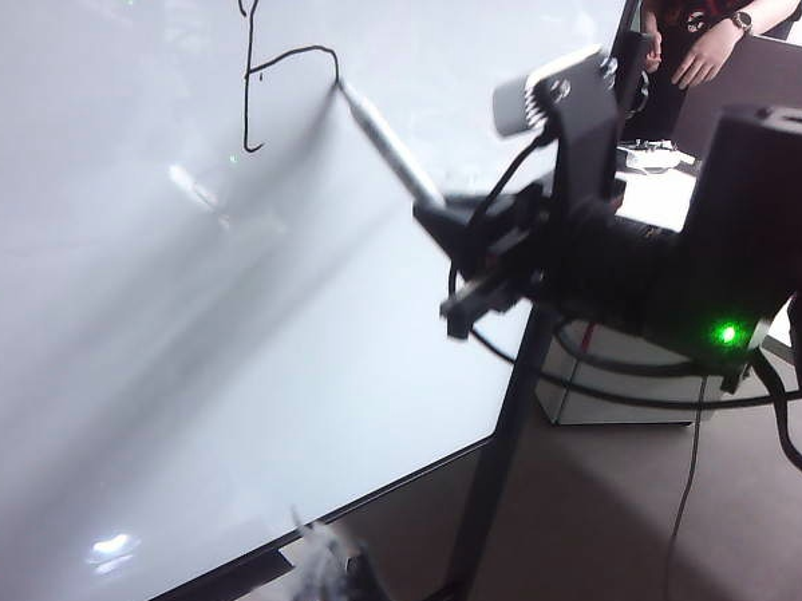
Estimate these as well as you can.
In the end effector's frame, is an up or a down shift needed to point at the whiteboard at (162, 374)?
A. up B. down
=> B.
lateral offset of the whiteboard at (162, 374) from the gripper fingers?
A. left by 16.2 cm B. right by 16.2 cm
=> A.
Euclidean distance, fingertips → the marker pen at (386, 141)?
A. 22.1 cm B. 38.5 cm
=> B.
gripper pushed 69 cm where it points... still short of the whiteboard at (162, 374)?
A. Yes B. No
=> B.
